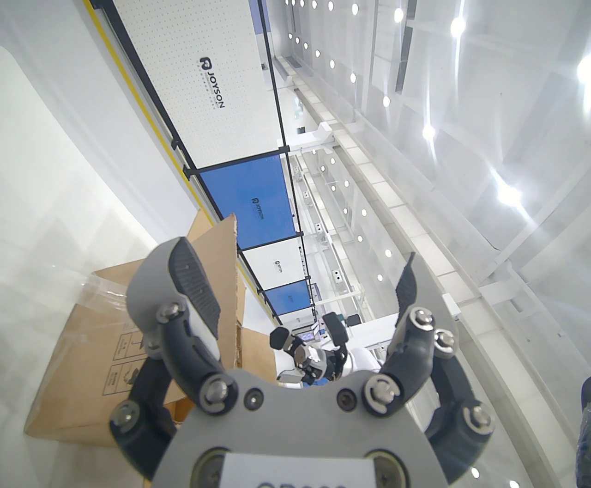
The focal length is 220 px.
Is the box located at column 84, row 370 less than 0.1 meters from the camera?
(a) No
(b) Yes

(a)

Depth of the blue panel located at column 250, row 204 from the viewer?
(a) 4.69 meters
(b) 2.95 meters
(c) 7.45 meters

(b)

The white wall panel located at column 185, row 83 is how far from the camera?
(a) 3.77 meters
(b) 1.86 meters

(b)

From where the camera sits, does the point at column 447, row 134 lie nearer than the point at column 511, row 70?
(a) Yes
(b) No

(b)

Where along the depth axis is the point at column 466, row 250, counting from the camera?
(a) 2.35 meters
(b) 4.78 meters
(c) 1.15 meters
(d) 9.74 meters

(b)

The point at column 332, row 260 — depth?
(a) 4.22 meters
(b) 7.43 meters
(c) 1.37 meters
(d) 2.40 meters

(b)

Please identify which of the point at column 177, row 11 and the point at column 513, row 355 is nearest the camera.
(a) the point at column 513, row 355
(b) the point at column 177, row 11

(b)

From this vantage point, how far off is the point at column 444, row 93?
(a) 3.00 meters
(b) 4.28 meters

(b)

